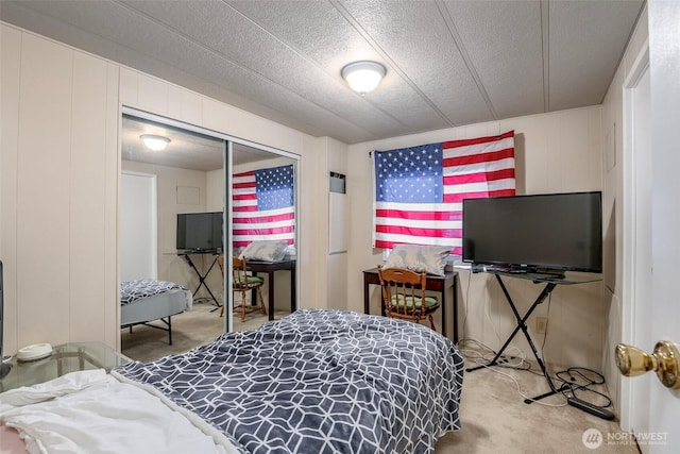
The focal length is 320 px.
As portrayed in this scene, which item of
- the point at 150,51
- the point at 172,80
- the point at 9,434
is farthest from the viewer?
the point at 172,80

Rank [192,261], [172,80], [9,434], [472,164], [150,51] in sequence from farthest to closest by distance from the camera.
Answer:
[472,164], [192,261], [172,80], [150,51], [9,434]

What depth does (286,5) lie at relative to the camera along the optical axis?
1.56m

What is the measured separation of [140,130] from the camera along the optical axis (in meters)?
2.27

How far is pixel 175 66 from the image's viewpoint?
210cm

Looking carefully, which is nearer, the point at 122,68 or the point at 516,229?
the point at 122,68

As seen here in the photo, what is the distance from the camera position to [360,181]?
13.3 ft

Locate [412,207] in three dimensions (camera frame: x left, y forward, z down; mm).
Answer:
(-826, 3607, -217)

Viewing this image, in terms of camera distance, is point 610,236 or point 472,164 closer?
point 610,236

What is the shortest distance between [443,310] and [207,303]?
221 cm

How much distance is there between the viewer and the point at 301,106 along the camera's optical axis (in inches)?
111

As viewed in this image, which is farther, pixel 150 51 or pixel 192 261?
pixel 192 261

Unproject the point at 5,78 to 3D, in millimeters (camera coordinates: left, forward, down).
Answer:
(1717, 1634, -764)

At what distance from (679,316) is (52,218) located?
8.29ft

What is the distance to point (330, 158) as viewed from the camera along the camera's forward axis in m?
3.80

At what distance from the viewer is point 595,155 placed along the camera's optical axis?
2785 millimetres

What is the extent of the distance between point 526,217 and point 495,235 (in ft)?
0.94

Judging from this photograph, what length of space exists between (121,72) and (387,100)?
193 centimetres

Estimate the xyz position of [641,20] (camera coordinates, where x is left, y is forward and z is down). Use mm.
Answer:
(-1516, 1601, -1037)

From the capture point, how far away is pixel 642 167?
1.80 metres

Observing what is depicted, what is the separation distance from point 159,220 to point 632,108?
3230 millimetres

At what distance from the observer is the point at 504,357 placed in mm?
3055

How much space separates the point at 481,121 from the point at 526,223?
1.23m
